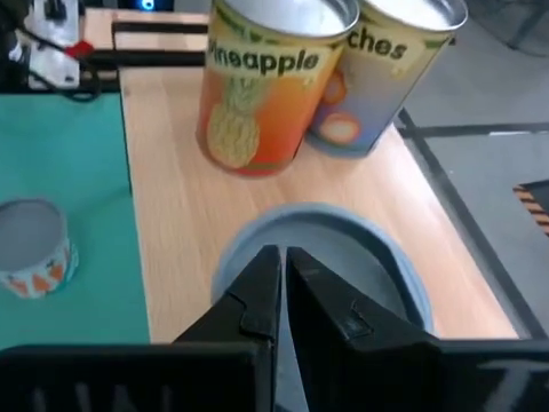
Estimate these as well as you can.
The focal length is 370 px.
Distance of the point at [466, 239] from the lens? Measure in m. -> 1.539 meters
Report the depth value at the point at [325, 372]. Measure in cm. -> 6.9 centimeters
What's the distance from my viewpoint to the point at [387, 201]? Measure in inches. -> 9.7 inches
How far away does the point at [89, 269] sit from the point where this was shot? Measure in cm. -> 31.5 centimeters
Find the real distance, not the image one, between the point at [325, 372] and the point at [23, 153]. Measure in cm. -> 39.4 centimeters
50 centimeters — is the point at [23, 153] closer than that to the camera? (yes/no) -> yes
